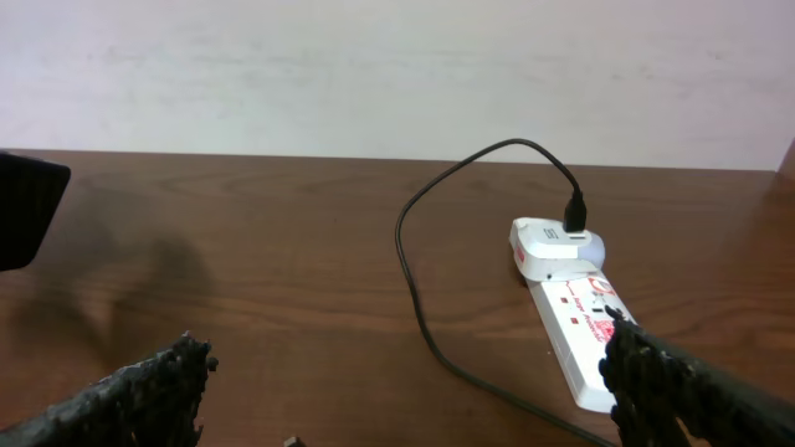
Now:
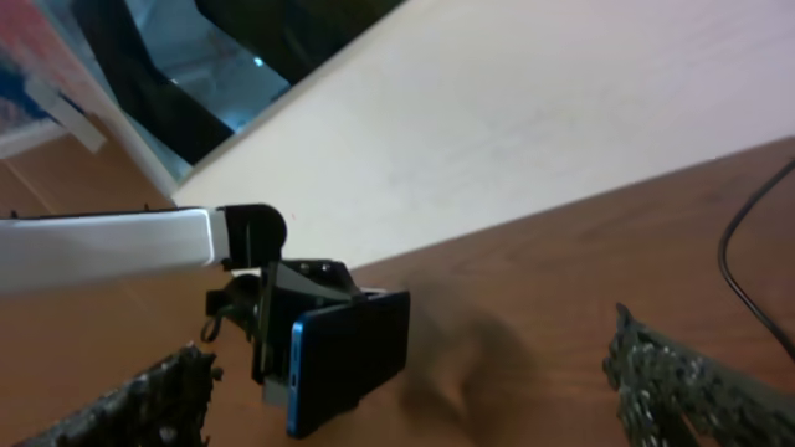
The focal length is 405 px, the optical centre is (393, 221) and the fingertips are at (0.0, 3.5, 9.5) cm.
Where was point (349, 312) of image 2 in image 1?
out of view
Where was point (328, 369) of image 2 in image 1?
out of view
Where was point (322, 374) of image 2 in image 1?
out of view
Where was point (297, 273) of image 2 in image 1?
out of view
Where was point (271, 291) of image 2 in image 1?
out of view
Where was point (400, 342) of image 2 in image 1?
[38, 228]
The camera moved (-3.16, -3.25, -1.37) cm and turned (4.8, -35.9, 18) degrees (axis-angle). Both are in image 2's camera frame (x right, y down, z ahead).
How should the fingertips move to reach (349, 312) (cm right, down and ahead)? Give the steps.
In image 1: out of view, so can't triangulate
Estimated depth: about 27.8 cm
Right of the camera = (x - centre x) * depth / focal length = (349 - 393) * 27.8 / 405 = -3.0 cm
Down from the camera = (y - centre y) * depth / focal length = (312 - 221) * 27.8 / 405 = 6.2 cm
From the fingertips = (right, down, depth) - fingertips = (-3.0, 6.2, 27.8) - (0.0, 3.5, 9.5) = (-3.0, 2.7, 18.3) cm
If I closed now, would that point be between the fingertips? no
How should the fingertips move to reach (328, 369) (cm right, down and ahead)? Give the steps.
In image 1: out of view, so can't triangulate
Estimated depth: about 25.6 cm
Right of the camera = (x - centre x) * depth / focal length = (328 - 393) * 25.6 / 405 = -4.1 cm
Down from the camera = (y - centre y) * depth / focal length = (369 - 221) * 25.6 / 405 = 9.4 cm
From the fingertips = (right, down, depth) - fingertips = (-4.1, 9.4, 25.6) - (0.0, 3.5, 9.5) = (-4.1, 5.9, 16.1) cm
If I closed now, would that point be between the fingertips? no
